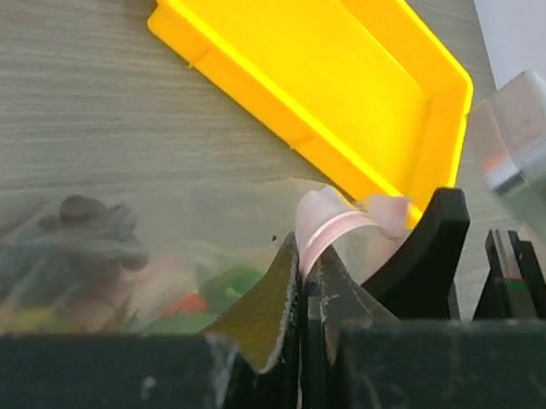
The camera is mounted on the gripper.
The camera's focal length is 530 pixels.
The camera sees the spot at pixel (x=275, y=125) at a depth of 50.4cm.
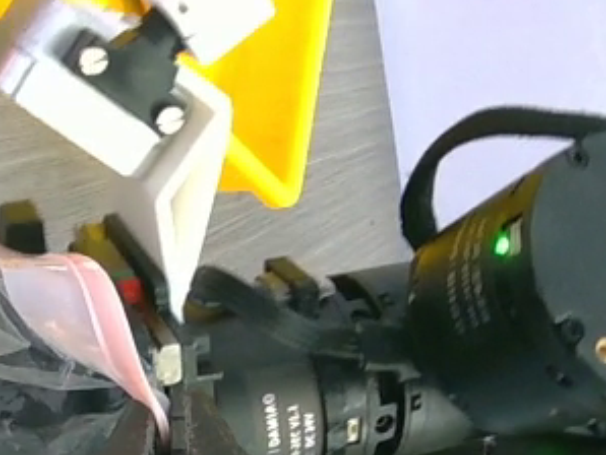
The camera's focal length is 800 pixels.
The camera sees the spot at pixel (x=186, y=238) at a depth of 17.7cm.
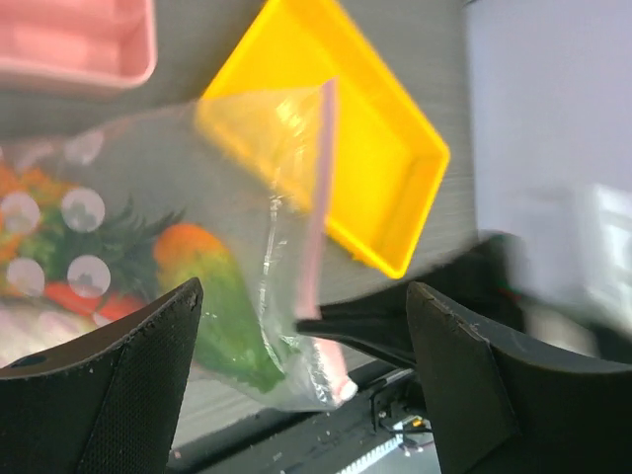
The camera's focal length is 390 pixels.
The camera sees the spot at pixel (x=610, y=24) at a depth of 65.1cm.
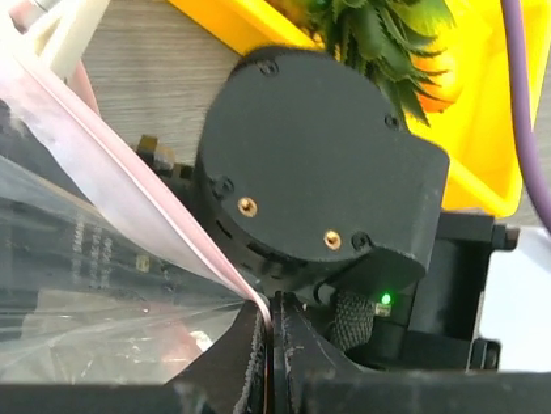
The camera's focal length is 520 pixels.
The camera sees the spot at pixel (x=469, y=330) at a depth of 17.9cm.
